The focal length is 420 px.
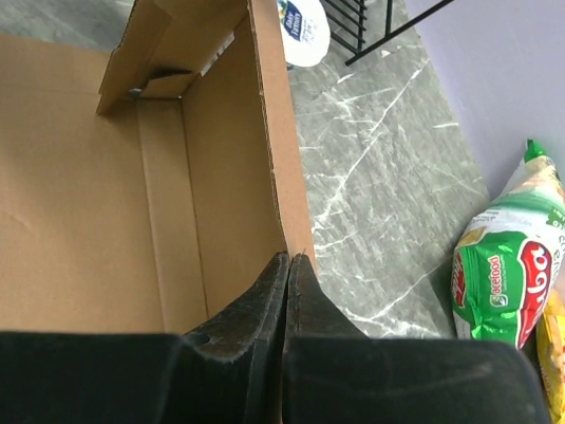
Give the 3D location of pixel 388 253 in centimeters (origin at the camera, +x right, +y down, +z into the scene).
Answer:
(10.3, 4.0, 39.9)

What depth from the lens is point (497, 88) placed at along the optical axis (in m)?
0.501

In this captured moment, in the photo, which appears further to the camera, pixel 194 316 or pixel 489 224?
pixel 489 224

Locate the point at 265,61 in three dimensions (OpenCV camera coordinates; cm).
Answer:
(-0.6, -5.5, 15.3)

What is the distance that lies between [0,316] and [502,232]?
403mm

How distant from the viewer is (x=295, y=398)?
0.101 feet

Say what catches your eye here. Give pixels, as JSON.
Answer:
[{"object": "raised wall", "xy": [265, 141]}]

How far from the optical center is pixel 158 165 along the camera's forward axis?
0.272m

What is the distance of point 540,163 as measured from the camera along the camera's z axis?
479mm

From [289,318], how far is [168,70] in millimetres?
182

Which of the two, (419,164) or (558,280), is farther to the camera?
(558,280)

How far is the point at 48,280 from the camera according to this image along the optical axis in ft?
0.734

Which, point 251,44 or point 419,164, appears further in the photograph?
point 419,164

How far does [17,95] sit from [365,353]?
10.22 inches

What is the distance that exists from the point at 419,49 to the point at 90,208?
0.433 meters

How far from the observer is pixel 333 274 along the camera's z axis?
35.0 centimetres

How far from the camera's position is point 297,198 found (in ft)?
0.514

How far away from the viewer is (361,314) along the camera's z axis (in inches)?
14.28
